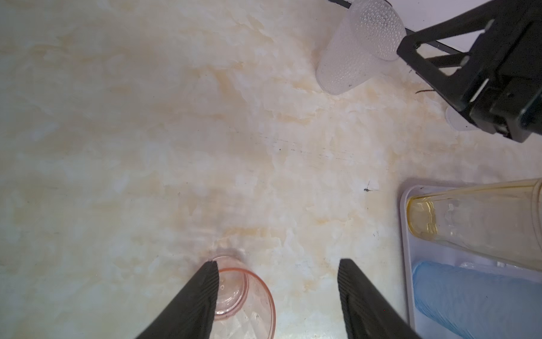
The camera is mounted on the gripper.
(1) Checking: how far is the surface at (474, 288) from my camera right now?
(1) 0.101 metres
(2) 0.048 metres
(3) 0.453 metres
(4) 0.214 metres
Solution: 4
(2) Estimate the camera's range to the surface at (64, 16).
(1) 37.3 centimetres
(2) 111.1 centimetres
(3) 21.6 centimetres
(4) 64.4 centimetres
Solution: 3
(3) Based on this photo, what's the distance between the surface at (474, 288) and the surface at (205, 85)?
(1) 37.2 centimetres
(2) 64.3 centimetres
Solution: 1
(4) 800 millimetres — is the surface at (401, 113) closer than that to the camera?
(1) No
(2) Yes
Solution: 2
